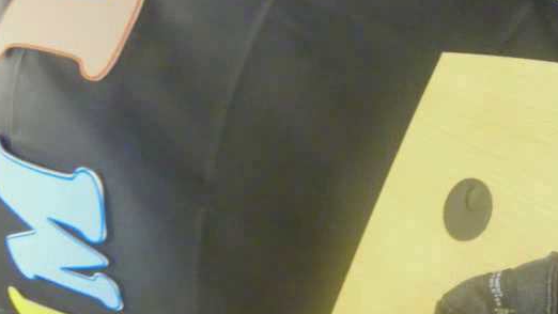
Q1. What's the depth of the point at 486,49 in this frame?
A1. approx. 47.6 cm

Q2. camera to the point at 270,144 distance pls
A2. approx. 54.6 cm

Q3. Given 100 cm, is the point at 297,183 nearer the camera than that? Answer yes or no.
A3. yes

